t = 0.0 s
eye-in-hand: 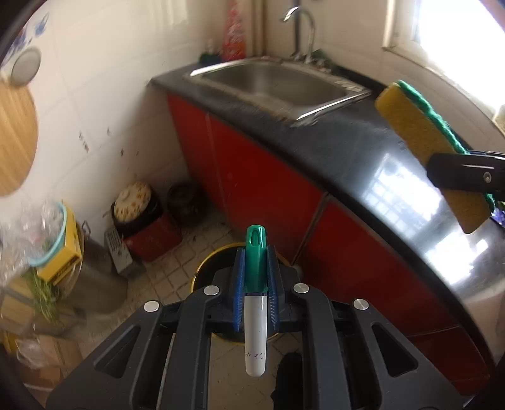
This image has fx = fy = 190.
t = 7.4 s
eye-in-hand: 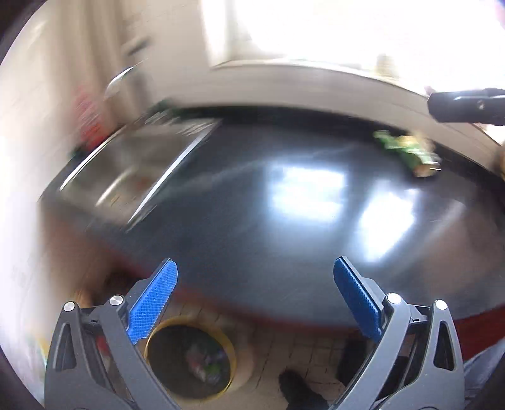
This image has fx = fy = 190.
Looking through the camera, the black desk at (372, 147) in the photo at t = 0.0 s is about two hundred seventy-seven millimetres away.
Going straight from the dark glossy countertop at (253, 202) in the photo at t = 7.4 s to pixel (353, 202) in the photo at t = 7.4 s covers one hundred seventy-five millimetres.
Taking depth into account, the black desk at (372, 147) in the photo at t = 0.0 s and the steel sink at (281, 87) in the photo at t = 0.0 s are five hundred seven millimetres apart.
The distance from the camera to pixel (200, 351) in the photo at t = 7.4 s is four hundred eighty-three millimetres.
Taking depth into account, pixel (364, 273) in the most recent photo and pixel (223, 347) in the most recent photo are five hundred twelve millimetres apart.
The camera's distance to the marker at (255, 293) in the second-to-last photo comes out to one hundred two millimetres.
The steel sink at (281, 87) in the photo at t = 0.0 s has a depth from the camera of six hundred thirty-two millimetres.
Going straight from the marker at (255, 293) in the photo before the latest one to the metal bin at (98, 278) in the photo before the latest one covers nine hundred twelve millimetres.
